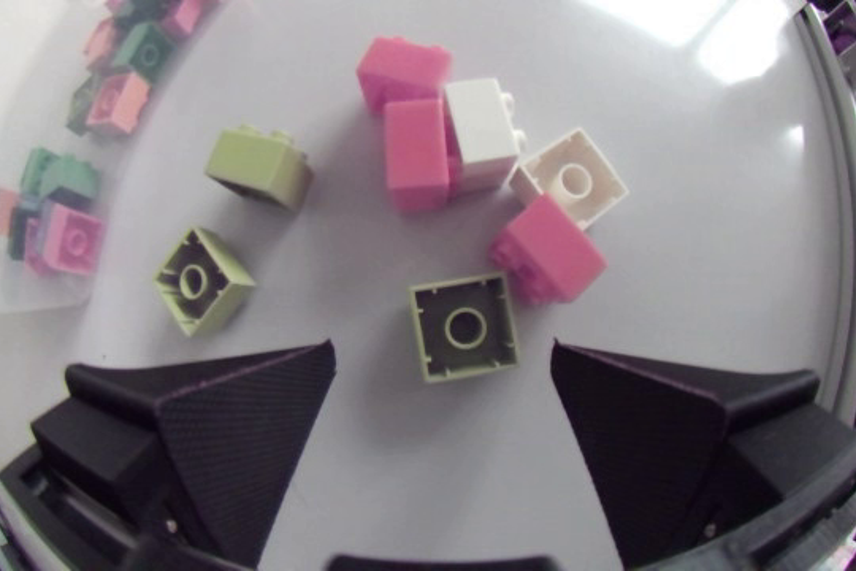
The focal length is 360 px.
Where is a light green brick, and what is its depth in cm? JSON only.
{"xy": [205, 283], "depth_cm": 11.4}
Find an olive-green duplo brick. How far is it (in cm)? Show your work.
Location: (462, 310)
Opposite edges: (416, 336), (512, 320)
Apparent size = √((512 − 416)² + (336 − 320)²) = 97 px
True size ≈ 3.2 cm
Distance from the camera = focal length × true size ÷ apparent size = 360 × 3.2 ÷ 97 = 11.9 cm
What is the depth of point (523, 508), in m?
0.12
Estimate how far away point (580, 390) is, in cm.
9.2
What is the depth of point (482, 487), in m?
0.13
